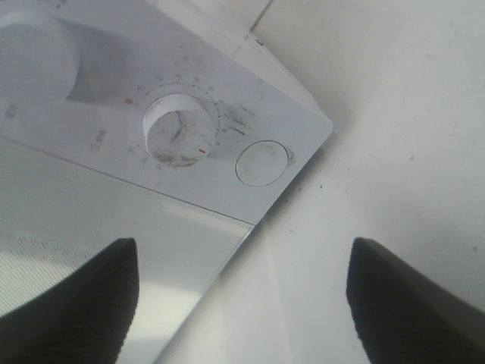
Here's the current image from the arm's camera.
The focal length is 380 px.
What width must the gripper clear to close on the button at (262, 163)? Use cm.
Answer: Approximately 3.5 centimeters.
